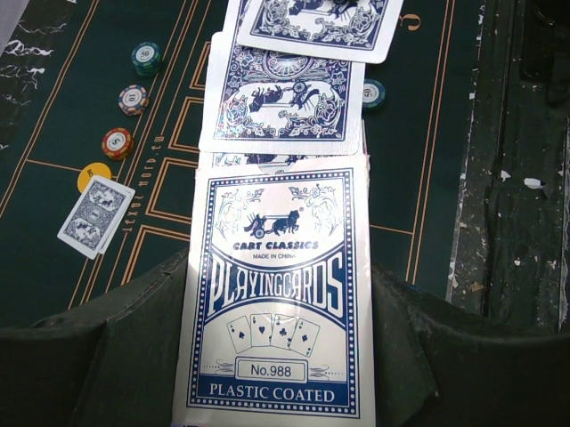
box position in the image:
278,294
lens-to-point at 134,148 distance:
46.0 centimeters
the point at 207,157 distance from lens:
13.8 centimeters
